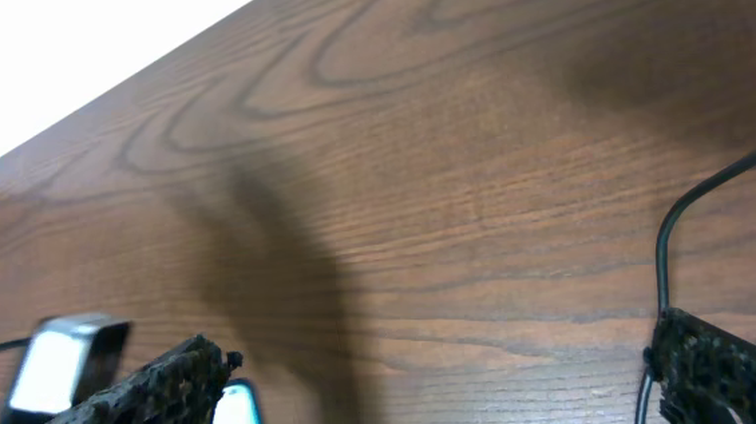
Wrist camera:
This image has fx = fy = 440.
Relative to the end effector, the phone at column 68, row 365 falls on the left.
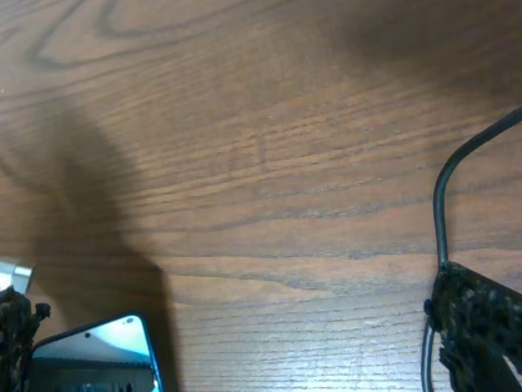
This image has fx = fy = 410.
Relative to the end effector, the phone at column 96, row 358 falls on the left.
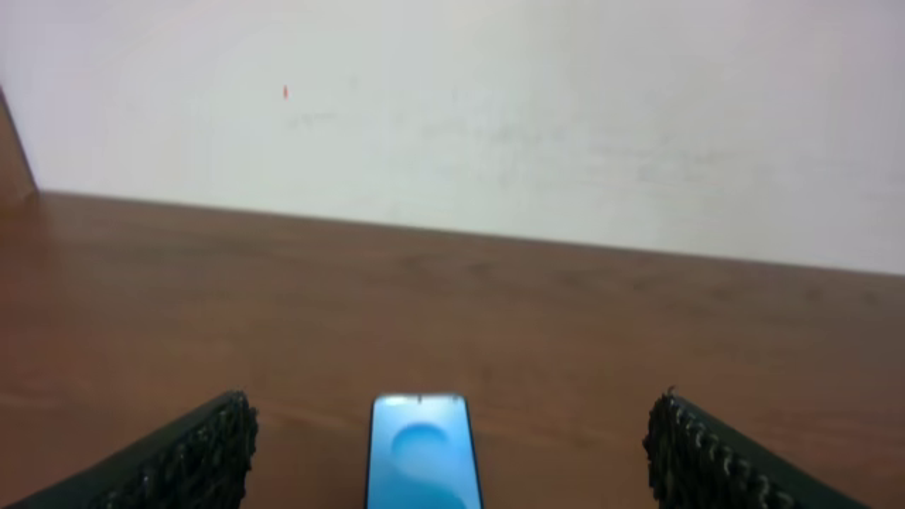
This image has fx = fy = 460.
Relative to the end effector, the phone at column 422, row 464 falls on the left.
